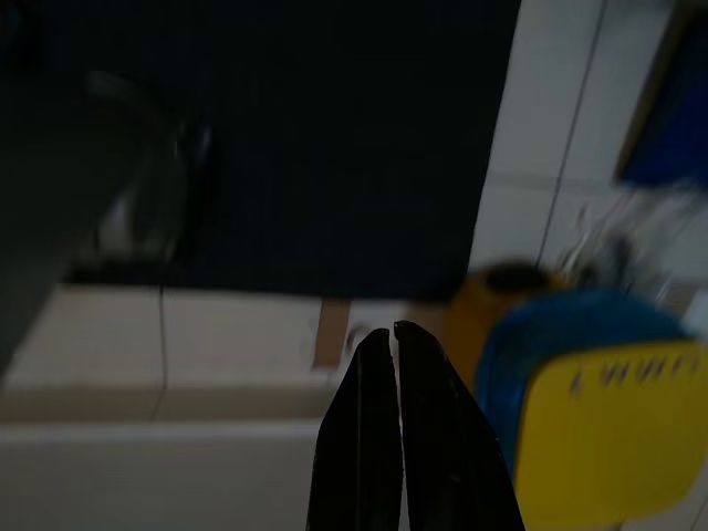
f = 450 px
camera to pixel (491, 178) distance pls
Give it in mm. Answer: Depth: 580mm.
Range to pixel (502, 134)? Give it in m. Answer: Around 0.563m.
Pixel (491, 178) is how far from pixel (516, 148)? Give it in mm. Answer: Close to 46mm.
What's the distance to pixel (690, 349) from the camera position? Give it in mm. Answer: About 479mm.
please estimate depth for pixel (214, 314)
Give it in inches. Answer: The depth is 22.5in.
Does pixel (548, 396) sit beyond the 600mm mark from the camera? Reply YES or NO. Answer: NO
